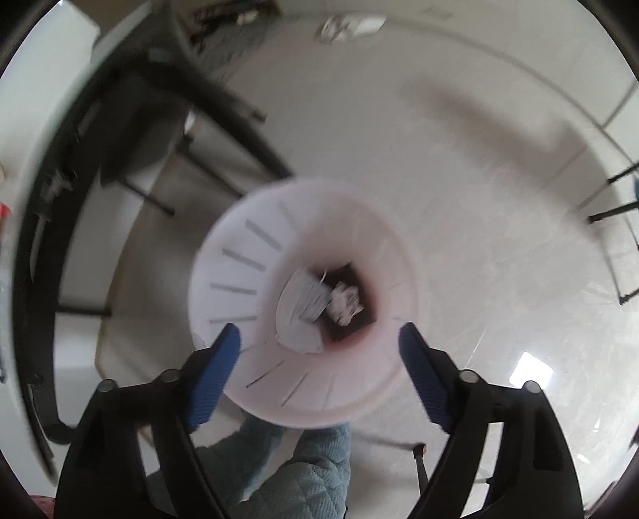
Check whether the distance from the camera to the bin at column 239, row 255 is below 0.1 m. Return a boolean.
Answer:
False
Check whether the distance from the camera to pixel column 466, row 311 is below 0.3 m. Return a boolean.
Answer:
False
Check whether the distance from the camera to pixel column 322, row 122 is below 2.2 m. Return a boolean.
Answer:
True
Check whether the distance from the camera to pixel column 440, row 193 is below 1 m. Return a boolean.
Answer:
True
Check whether the distance from the camera to pixel column 239, row 323 is below 0.6 m. Return a boolean.
Answer:
True
Check whether the distance from the camera to pixel column 326, row 257 is below 0.2 m. Return a boolean.
Answer:
False
whether pixel column 188, row 204 is farther from the viewer than pixel column 526, row 286
Return a boolean.
Answer:
True
